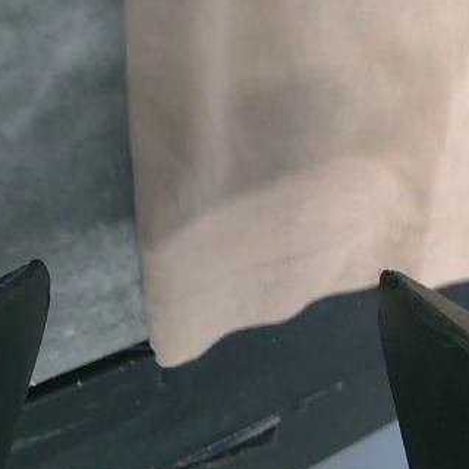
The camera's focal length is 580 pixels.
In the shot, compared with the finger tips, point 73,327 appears lower.
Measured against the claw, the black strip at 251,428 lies right.
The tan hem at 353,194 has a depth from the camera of 225 mm.
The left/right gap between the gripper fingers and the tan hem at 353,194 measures 52 mm to the right.
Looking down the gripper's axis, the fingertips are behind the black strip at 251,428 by 8 mm.
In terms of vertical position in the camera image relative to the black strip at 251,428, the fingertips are further up.
